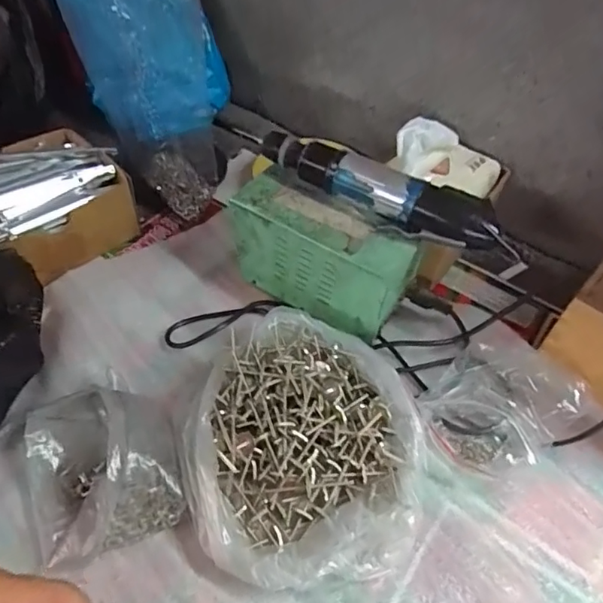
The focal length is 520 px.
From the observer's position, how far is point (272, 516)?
14.07 inches

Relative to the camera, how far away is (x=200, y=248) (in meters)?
0.532

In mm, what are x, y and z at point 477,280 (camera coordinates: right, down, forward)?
(177, -21, 521)

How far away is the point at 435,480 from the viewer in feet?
1.269

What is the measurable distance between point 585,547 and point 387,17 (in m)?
0.506

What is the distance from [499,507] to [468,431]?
5.8 cm

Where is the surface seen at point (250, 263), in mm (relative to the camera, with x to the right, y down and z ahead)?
(-47, -35, 480)

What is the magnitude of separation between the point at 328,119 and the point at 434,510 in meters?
0.467

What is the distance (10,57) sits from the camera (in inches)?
22.04

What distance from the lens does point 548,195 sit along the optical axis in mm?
534

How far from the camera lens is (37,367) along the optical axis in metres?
0.418

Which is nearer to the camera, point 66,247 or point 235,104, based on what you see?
point 66,247

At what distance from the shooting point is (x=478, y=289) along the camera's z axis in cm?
52.1

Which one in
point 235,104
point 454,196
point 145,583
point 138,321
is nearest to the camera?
point 145,583

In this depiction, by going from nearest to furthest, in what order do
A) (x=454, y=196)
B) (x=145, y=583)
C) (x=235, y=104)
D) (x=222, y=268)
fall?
(x=145, y=583)
(x=454, y=196)
(x=222, y=268)
(x=235, y=104)

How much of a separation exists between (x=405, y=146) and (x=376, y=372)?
219 mm

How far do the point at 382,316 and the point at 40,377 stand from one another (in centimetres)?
27.9

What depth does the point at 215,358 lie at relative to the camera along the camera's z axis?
17.56 inches

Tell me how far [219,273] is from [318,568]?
28.6 cm

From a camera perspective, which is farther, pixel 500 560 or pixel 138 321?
pixel 138 321

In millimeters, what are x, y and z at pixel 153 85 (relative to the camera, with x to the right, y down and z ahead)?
(-148, -215, 516)

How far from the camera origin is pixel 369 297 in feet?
1.356

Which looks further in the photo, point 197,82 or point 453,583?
point 197,82
